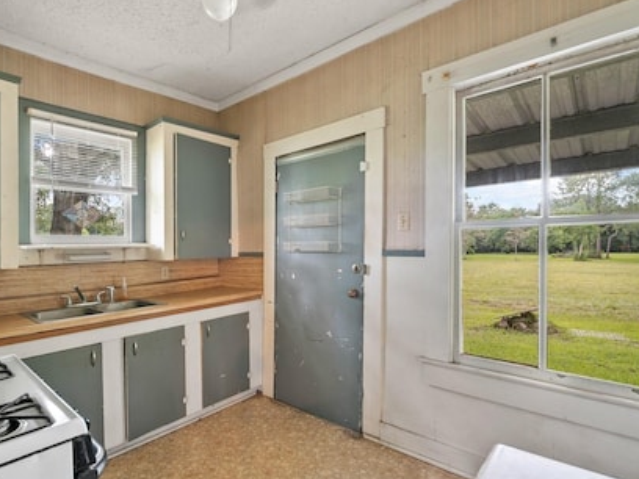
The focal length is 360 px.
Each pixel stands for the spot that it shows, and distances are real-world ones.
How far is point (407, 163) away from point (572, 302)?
1.32 meters

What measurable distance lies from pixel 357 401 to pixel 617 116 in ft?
7.05

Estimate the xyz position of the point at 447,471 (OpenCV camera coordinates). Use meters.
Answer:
(0.70, 1.34, 2.19)

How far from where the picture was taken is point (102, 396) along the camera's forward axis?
195 cm

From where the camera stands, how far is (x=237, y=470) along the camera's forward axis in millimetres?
1999

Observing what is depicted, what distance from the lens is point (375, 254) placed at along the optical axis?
2498mm

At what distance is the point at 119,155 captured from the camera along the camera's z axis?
8.80 feet

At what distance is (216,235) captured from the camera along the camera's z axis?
3.07 m

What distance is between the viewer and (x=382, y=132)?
2478mm

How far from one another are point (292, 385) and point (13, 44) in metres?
3.18

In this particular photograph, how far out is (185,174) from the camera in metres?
2.82

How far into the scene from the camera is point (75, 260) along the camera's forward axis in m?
2.30

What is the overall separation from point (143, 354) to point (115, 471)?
675 millimetres

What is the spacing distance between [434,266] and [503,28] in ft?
4.32

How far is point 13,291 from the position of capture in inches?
79.3

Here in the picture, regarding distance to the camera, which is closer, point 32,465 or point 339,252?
point 32,465

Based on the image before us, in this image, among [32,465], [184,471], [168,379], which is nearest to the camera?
[32,465]

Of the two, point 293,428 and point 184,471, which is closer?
point 184,471

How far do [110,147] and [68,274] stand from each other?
3.47ft

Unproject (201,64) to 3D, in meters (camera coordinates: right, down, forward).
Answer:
(-0.96, -1.38, 2.72)

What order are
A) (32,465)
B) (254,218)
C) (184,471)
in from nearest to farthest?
(32,465), (184,471), (254,218)

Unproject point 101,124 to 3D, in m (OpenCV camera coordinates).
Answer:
(-1.71, -0.90, 2.52)

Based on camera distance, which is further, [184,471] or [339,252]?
[339,252]
